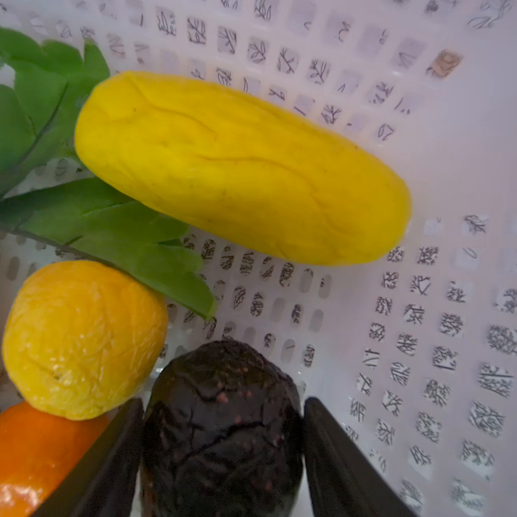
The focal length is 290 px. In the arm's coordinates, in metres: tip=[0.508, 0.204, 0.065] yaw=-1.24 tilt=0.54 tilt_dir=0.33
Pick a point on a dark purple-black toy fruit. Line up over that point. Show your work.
Dark purple-black toy fruit: pixel (223, 426)
Where the gripper would land: (219, 416)
Error right in the picture ≈ 0.001 m
Error up in the picture ≈ 0.006 m (measured parallel to the ground, though from here the point appears below the landing spot)
Picture right, in the arm's axes = (cos(yaw), sin(yaw)) = (cos(-1.24), sin(-1.24)) = (0.325, -0.946)
Picture up, in the arm's axes = (-sin(yaw), cos(yaw)) = (0.946, 0.325)
Move = error right * picture right + error up * picture up = 0.001 * (0.325, -0.946) + 0.006 * (0.946, 0.325) = (0.006, 0.001) m
Target = tip + move = (0.508, 0.204) + (0.006, 0.001) = (0.514, 0.205) m
Distance to move = sqrt(0.006^2 + 0.001^2) = 0.006 m
Already lined up (within 0.02 m)? 0.006 < 0.02, so yes
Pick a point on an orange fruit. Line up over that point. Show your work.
Orange fruit: pixel (16, 460)
Where the gripper would land: (219, 416)
Error right in the picture ≈ -0.067 m
Error up in the picture ≈ -0.013 m
Picture right, in the arm's axes = (cos(yaw), sin(yaw)) = (cos(-1.24), sin(-1.24)) = (0.325, -0.946)
Picture up, in the arm's axes = (-sin(yaw), cos(yaw)) = (0.946, 0.325)
Move = error right * picture right + error up * picture up = -0.067 * (0.325, -0.946) + (-0.013) * (0.946, 0.325) = (-0.034, 0.059) m
Target = tip + move = (0.508, 0.204) + (-0.034, 0.059) = (0.474, 0.263) m
Distance to move = sqrt((-0.034)^2 + 0.059^2) = 0.068 m
Already lined up (within 0.02 m)? 0.068 >= 0.02, so no
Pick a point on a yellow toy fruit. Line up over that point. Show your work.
Yellow toy fruit: pixel (225, 162)
Where the gripper would land: (219, 416)
Error right in the picture ≈ 0.002 m
Error up in the picture ≈ 0.076 m
Picture right, in the arm's axes = (cos(yaw), sin(yaw)) = (cos(-1.24), sin(-1.24)) = (0.325, -0.946)
Picture up, in the arm's axes = (-sin(yaw), cos(yaw)) = (0.946, 0.325)
Move = error right * picture right + error up * picture up = 0.002 * (0.325, -0.946) + 0.076 * (0.946, 0.325) = (0.073, 0.023) m
Target = tip + move = (0.508, 0.204) + (0.073, 0.023) = (0.581, 0.227) m
Distance to move = sqrt(0.073^2 + 0.023^2) = 0.077 m
Already lined up (within 0.02 m)? 0.077 >= 0.02, so no
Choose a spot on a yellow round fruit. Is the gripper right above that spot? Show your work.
Yellow round fruit: pixel (85, 334)
Where the gripper would land: (219, 416)
Error right in the picture ≈ -0.043 m
Error up in the picture ≈ 0.025 m
Picture right, in the arm's axes = (cos(yaw), sin(yaw)) = (cos(-1.24), sin(-1.24)) = (0.325, -0.946)
Picture up, in the arm's axes = (-sin(yaw), cos(yaw)) = (0.946, 0.325)
Move = error right * picture right + error up * picture up = -0.043 * (0.325, -0.946) + 0.025 * (0.946, 0.325) = (0.010, 0.049) m
Target = tip + move = (0.508, 0.204) + (0.010, 0.049) = (0.518, 0.253) m
Distance to move = sqrt(0.010^2 + 0.049^2) = 0.050 m
Lined up (within 0.02 m)? 0.050 >= 0.02, so no
